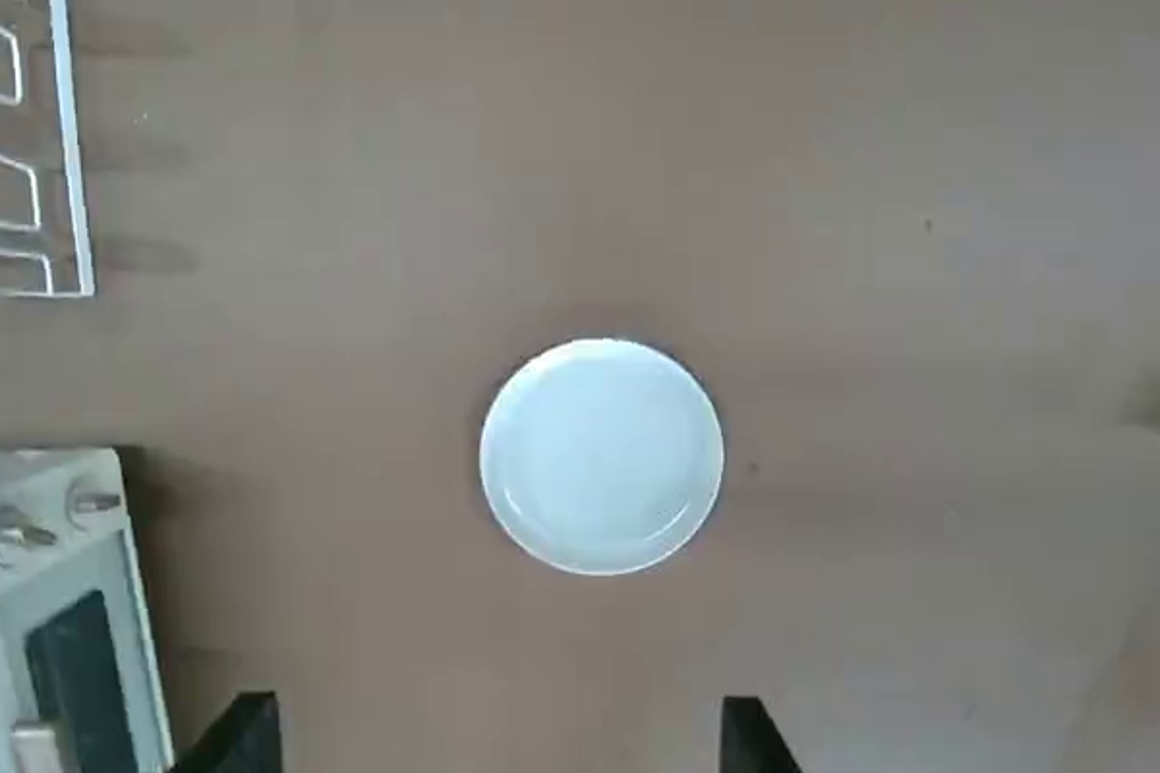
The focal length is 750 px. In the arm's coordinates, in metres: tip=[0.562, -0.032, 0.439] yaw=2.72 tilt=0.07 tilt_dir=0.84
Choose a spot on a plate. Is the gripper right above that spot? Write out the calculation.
Plate: at (604, 455)
Spot straight below the gripper: (555, 423)
Error right in the image ~ 0.037 m
Error up in the image ~ -0.025 m
Image right, in the arm's axes = (cos(yaw), sin(yaw)) = (cos(2.72), sin(2.72)) = (-0.912, 0.409)
Image up, in the arm's axes = (-sin(yaw), cos(yaw)) = (-0.409, -0.912)
Move = error right * image right + error up * image up = 0.037 * (-0.912, 0.409) + (-0.025) * (-0.409, -0.912) = (-0.024, 0.038) m
Goal = tip + move = (0.562, -0.032) + (-0.024, 0.038) = (0.538, 0.006) m
Distance to move = sqrt((-0.024)**2 + 0.038**2) = 0.045 m
Lined up (within 0.02 m)? 0.045 >= 0.02, so no
